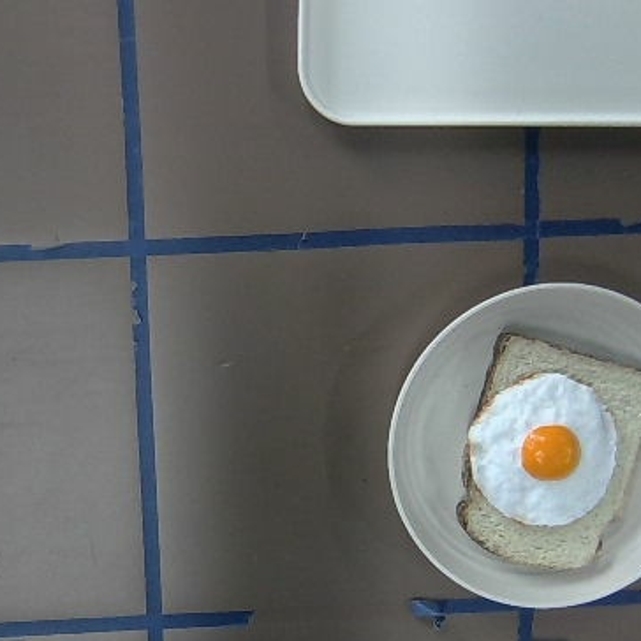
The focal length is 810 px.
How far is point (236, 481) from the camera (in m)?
0.517
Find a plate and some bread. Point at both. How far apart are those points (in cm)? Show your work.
Plate: at (594, 321), depth ≈ 49.4 cm
Bread: at (633, 393), depth ≈ 49.3 cm
Offset in the image plane ≈ 5.0 cm
Depth offset = 49.4 − 49.3 = 0.1 cm
Distance = √(offset in the image plane² + depth offset²) = √(5.0² + 0.1²) = 5.0 cm
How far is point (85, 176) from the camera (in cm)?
49.1
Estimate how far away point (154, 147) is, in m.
0.489
